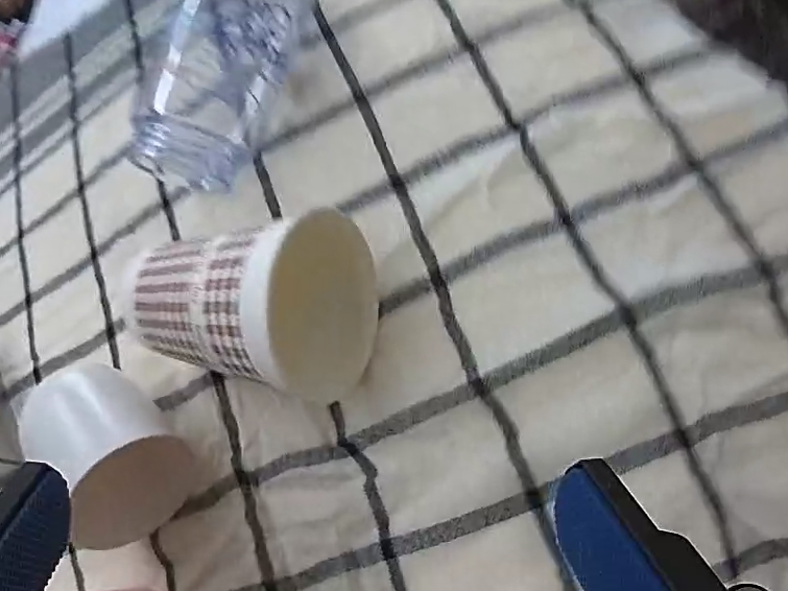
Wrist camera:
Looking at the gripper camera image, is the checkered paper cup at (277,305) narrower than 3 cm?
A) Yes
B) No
B
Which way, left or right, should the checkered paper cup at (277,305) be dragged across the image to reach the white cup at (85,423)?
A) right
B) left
B
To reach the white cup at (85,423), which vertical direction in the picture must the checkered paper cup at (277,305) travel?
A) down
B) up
A
